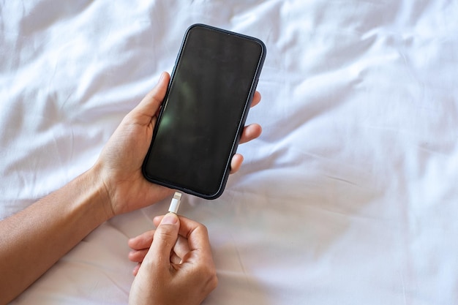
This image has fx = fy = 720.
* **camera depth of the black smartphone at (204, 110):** 63.8 cm
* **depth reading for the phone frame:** 63.3 cm
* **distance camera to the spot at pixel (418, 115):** 65.9 cm
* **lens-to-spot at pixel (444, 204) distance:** 63.9 cm
